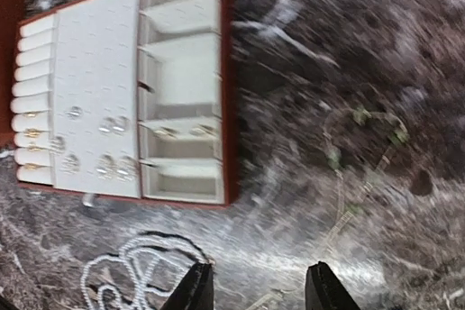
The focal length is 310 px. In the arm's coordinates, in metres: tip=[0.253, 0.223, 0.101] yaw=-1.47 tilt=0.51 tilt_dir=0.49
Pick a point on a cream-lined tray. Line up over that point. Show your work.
Cream-lined tray: at (123, 92)
Where the gripper would land: (292, 207)
Offset right in the picture ~ -0.108 m
Offset up in the picture ~ 0.073 m
Picture right, in the arm's axes = (cos(yaw), sin(yaw)) = (cos(-1.47), sin(-1.47)) = (0.101, -0.995)
Picture up, in the arm's axes = (-sin(yaw), cos(yaw)) = (0.995, 0.101)
Move = offset right * picture right + offset up * picture up = -0.108 * (0.101, -0.995) + 0.073 * (0.995, 0.101) = (0.062, 0.115) m
Goal = tip + move = (0.253, 0.223) + (0.062, 0.115) = (0.315, 0.338) m
Distance to move = sqrt(0.062**2 + 0.115**2) = 0.131 m
Lined up already (within 0.02 m)? 0.131 >= 0.02, so no
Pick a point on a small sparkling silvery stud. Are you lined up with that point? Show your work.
Small sparkling silvery stud: at (71, 165)
Where the gripper would land: (292, 207)
Offset right in the picture ~ -0.160 m
Offset up in the picture ~ 0.021 m
Picture right, in the arm's axes = (cos(yaw), sin(yaw)) = (cos(-1.47), sin(-1.47)) = (0.101, -0.995)
Picture up, in the arm's axes = (-sin(yaw), cos(yaw)) = (0.995, 0.101)
Move = offset right * picture right + offset up * picture up = -0.160 * (0.101, -0.995) + 0.021 * (0.995, 0.101) = (0.005, 0.161) m
Goal = tip + move = (0.253, 0.223) + (0.005, 0.161) = (0.258, 0.384) m
Distance to move = sqrt(0.005**2 + 0.161**2) = 0.161 m
Lined up (within 0.02 m)? 0.161 >= 0.02, so no
